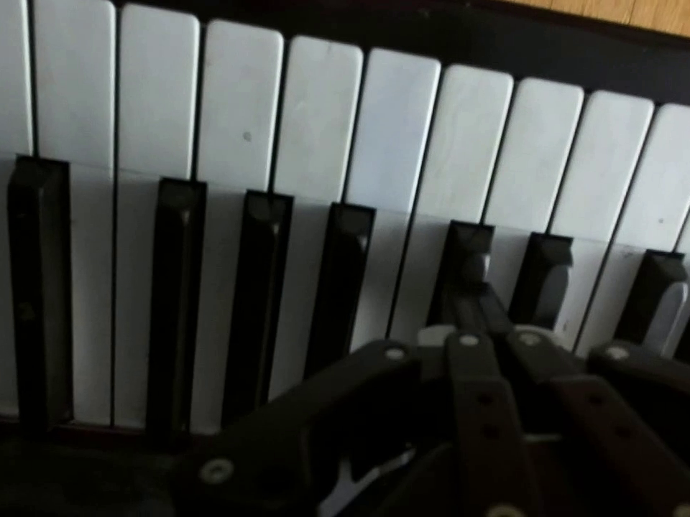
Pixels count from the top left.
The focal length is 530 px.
Estimate the camera's range to pixel (88,323). No need to be exact. Say it as you would aloud.
Answer: Seven inches.
What's the range from the camera to pixel (227,162)? No need to be exact. Say it as you would aloud.
Answer: Seven inches.
distance camera pixel (298,166)
No need to be exact. Say it as you would aloud.
Answer: Seven inches.
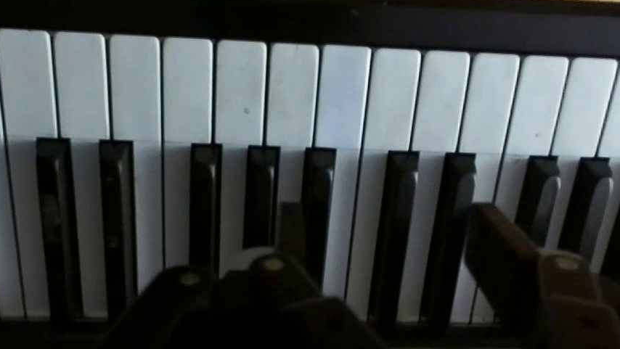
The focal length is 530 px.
Estimate the camera's range to pixel (378,100). No need to be exact. Say it as you would aloud.
Answer: Ten inches.
What's the range from the camera to pixel (520,190)? No need to be exact. Say it as you would aloud.
Answer: Eleven inches.
distance camera pixel (606,18)
No need to be exact. Say it as you would aloud.
Answer: Ten inches.
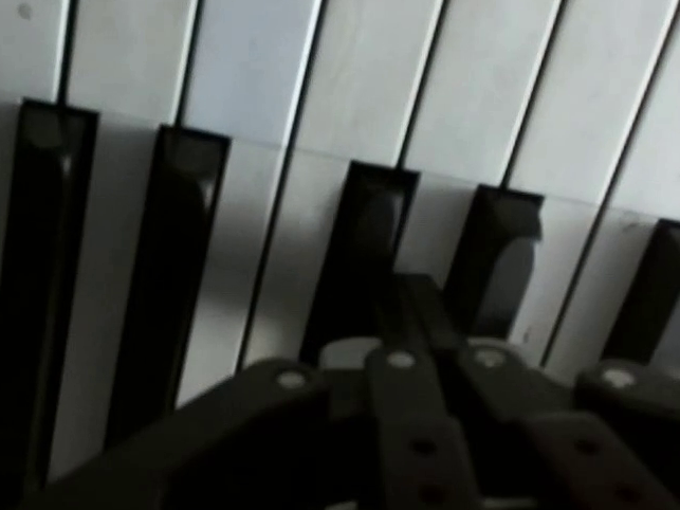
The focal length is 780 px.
Estimate the camera's range to pixel (618,232). No need to be exact. Say it as you would aloud.
Answer: Seven inches.
What's the range from the camera to pixel (127,123)? No need to be exact. Say it as you would aloud.
Answer: Six inches.
distance camera pixel (646,171)
No need to be exact. Say it as you would aloud.
Answer: Seven inches.
